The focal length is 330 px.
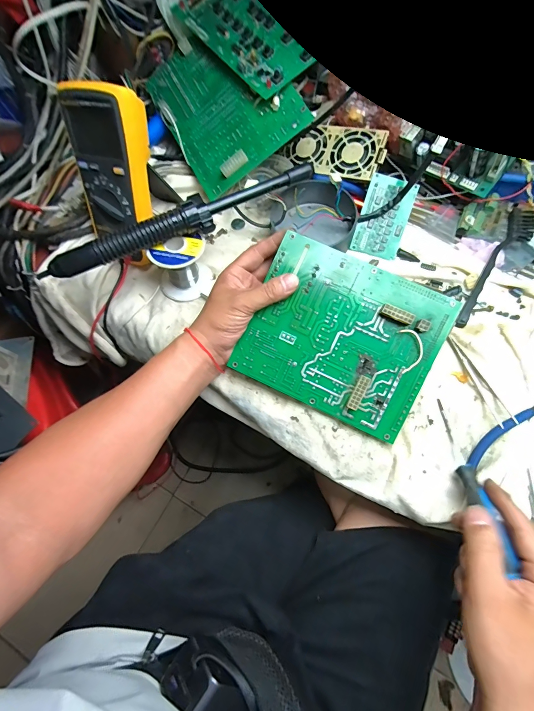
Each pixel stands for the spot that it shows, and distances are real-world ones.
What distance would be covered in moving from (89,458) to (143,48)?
0.566 m

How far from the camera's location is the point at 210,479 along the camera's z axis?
3.159ft

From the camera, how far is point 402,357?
335mm

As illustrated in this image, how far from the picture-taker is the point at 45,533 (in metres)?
0.255

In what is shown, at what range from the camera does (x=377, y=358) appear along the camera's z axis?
0.339 meters

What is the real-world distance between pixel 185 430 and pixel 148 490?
191mm

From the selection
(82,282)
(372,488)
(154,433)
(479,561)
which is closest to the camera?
(479,561)

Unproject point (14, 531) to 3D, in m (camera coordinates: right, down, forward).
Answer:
(-0.186, 0.130, 0.243)

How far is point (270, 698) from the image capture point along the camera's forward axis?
31.2cm

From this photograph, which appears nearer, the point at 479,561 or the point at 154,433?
the point at 479,561

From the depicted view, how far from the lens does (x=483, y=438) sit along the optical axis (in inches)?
12.99

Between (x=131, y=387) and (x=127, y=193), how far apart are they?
21.5 centimetres

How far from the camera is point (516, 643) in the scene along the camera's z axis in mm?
218

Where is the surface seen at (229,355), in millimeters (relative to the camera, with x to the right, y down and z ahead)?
(-40, 0, 360)

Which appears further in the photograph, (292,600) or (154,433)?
(292,600)

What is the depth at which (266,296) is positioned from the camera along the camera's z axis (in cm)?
33.1

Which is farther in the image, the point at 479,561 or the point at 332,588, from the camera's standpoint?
the point at 332,588

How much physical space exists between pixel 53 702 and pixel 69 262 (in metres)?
0.346

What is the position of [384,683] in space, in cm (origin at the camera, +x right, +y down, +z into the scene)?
(11.4, 31.8, 32.0)

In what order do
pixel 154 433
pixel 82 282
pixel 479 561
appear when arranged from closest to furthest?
pixel 479 561, pixel 154 433, pixel 82 282

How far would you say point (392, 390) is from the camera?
0.337 metres

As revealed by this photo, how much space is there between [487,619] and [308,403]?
0.693 ft

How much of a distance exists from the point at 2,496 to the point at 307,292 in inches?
12.30
